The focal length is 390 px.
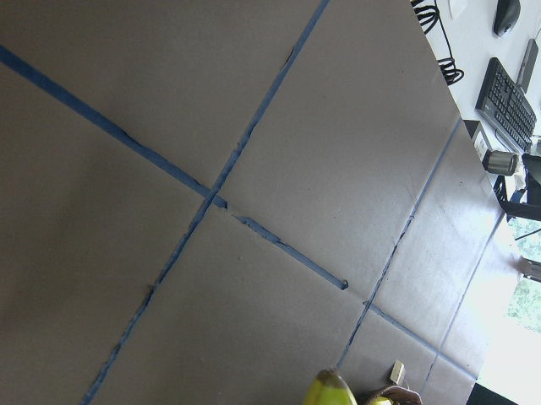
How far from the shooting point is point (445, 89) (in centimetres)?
68.7

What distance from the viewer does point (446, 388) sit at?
3.388 ft

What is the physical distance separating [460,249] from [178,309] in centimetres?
70.6

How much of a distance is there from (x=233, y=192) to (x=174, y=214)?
7.3 cm

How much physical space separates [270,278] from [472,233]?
630mm

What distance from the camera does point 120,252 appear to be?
0.360 metres

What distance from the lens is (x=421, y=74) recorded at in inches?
24.63

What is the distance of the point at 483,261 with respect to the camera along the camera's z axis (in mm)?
1008

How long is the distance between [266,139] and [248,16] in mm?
127

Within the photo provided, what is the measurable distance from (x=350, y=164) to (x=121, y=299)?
345 mm

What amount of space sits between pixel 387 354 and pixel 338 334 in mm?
195

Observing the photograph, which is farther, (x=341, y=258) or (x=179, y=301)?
(x=341, y=258)

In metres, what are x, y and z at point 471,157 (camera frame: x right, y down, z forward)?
(0.417, -0.099, 0.818)

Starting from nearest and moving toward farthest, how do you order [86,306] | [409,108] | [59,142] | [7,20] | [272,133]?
1. [7,20]
2. [59,142]
3. [86,306]
4. [272,133]
5. [409,108]

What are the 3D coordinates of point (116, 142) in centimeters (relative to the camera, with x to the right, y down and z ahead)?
(-13.2, -5.4, 33.6)

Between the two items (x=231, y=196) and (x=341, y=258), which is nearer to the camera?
(x=231, y=196)

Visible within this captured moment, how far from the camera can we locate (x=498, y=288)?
1142 millimetres

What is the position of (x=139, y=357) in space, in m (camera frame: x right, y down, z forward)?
(-0.132, 0.155, 0.397)

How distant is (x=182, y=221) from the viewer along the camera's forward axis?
396 mm

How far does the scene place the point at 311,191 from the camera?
1.684ft

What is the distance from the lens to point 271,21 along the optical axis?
41.5cm

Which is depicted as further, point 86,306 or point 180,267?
point 180,267

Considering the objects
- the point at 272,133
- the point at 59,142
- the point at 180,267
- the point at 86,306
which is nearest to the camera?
the point at 59,142
